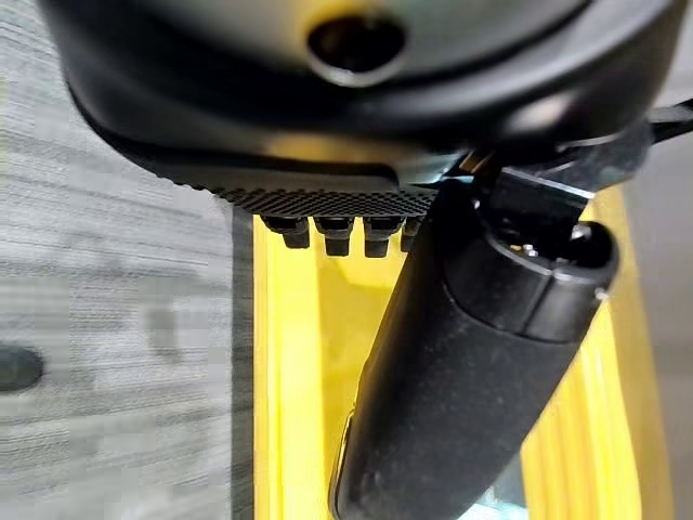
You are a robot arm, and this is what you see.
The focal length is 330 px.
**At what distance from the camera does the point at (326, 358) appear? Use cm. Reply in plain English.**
I'd estimate 55.3 centimetres.

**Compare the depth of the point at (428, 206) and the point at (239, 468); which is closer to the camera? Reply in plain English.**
The point at (428, 206) is closest.

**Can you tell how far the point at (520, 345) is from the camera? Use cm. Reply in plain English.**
It's roughly 6.8 centimetres from the lens.

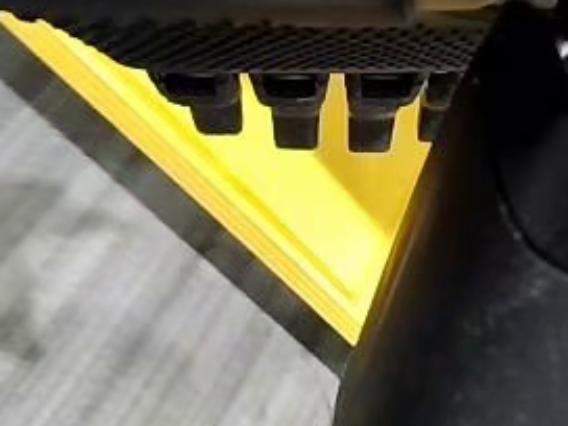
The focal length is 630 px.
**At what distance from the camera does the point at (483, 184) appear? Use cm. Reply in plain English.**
I'd estimate 6.6 centimetres.

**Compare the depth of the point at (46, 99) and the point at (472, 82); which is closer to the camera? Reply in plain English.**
The point at (472, 82) is closest.

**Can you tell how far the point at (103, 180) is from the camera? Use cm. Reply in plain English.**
It's roughly 68.2 centimetres from the lens.

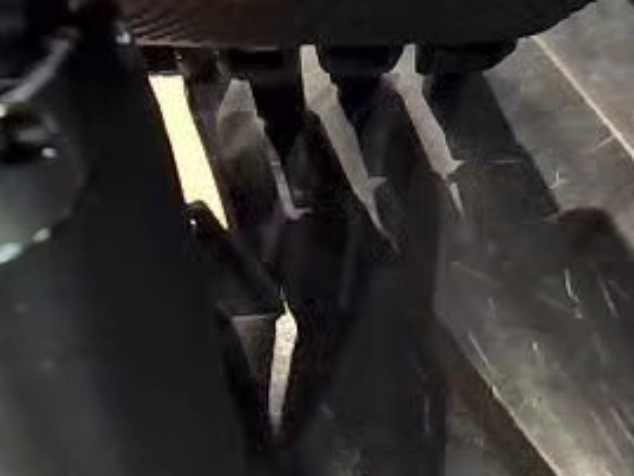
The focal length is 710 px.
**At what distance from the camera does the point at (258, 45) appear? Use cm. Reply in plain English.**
I'd estimate 8.1 centimetres.

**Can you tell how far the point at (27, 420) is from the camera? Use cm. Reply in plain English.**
It's roughly 6.2 centimetres from the lens.

